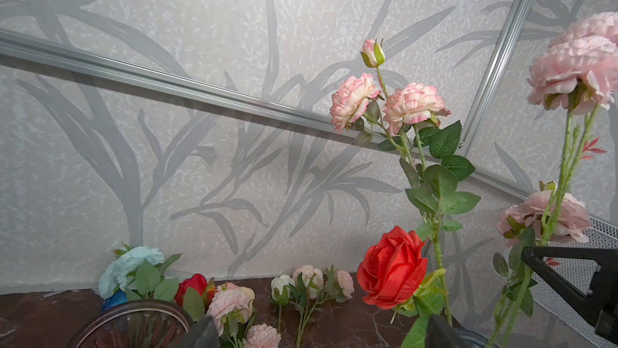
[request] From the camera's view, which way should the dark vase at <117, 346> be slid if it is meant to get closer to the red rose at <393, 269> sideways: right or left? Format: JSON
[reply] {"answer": "right"}
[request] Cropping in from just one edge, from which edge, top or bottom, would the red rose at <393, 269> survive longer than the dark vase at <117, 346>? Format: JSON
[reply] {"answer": "bottom"}
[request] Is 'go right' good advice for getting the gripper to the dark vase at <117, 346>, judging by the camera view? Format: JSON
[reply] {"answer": "no"}
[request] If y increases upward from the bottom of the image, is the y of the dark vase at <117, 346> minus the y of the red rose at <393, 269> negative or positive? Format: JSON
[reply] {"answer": "negative"}
